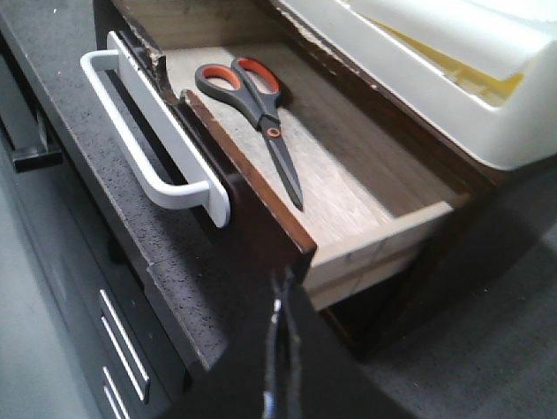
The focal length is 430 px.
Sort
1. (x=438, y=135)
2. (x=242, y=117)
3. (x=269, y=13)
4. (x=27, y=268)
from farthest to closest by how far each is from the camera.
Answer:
(x=27, y=268), (x=242, y=117), (x=269, y=13), (x=438, y=135)

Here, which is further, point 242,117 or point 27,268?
point 27,268

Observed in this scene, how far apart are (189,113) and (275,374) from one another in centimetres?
19.5

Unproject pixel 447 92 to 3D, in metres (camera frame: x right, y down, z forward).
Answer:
(0.100, -0.069, 0.255)

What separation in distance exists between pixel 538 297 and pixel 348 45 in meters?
0.373

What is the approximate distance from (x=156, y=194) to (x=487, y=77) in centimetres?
19.4

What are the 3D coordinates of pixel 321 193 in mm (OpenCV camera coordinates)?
(32, -12, 321)

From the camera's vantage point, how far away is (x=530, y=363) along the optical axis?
0.421 m

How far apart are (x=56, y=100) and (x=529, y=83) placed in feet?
1.646

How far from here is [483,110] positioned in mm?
238

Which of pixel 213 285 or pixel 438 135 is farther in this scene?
pixel 213 285

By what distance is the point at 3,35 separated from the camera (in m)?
0.597

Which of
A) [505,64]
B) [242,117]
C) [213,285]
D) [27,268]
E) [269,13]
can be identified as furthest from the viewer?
[27,268]

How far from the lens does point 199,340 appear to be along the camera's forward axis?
0.358 meters

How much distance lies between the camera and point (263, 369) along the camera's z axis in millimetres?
76

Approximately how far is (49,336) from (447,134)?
106.8 cm

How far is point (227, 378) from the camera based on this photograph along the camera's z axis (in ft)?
0.241

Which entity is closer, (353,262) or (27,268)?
(353,262)

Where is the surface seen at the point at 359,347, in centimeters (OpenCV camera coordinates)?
(6.9, 11.8, 37.2)

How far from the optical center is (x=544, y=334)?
45.3cm

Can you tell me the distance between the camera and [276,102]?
0.380 meters

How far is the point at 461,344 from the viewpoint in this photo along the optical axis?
41.7 centimetres

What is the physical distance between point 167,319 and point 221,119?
18.1 cm
